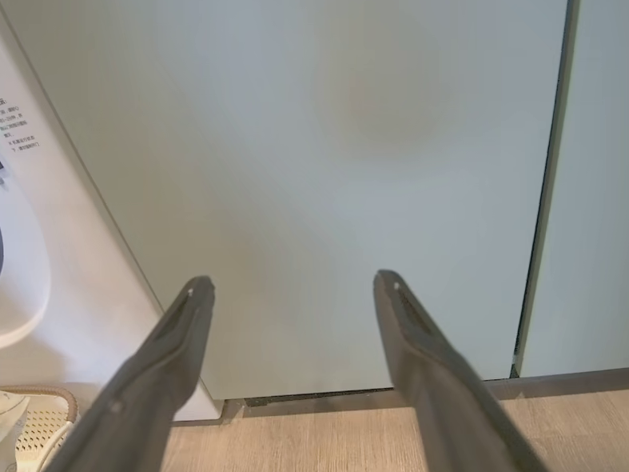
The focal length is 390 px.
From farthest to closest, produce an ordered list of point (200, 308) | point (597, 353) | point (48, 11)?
point (597, 353), point (48, 11), point (200, 308)

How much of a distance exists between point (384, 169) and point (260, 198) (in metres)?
0.12

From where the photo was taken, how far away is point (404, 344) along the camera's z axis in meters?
0.09

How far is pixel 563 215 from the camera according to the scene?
382 mm

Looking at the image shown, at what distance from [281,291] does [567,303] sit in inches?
12.67

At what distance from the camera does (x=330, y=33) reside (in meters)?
0.29

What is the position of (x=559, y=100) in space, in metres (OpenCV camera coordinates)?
(0.199, -0.110, 0.321)

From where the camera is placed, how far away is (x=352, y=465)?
539mm

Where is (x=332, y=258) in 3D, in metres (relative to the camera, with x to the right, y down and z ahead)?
(0.018, 0.024, 0.407)

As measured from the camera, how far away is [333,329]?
46.7 centimetres

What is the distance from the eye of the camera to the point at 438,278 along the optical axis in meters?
0.42

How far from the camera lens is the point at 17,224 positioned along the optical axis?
1.328 feet

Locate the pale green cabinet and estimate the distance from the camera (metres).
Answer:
[345, 148], 0.340 metres

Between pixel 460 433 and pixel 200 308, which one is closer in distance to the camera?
pixel 460 433

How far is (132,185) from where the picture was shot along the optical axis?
35.8 centimetres

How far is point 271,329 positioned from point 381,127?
270 millimetres

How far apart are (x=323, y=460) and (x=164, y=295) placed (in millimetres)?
331

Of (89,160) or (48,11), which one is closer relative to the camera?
(48,11)
